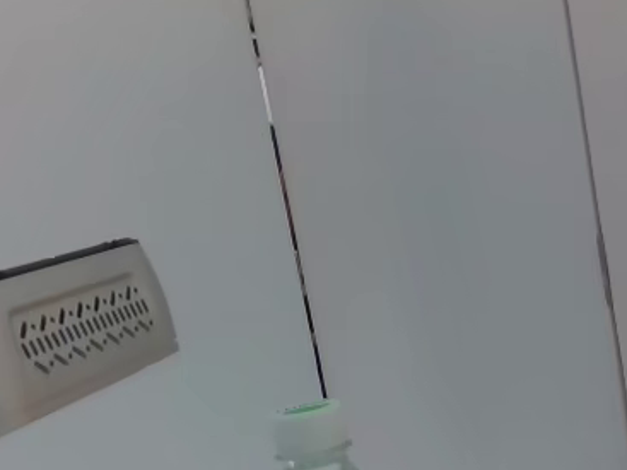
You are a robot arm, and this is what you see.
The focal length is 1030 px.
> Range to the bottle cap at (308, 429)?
42.4 cm
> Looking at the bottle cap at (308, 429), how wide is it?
2.0 cm
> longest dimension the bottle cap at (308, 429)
3.0 cm
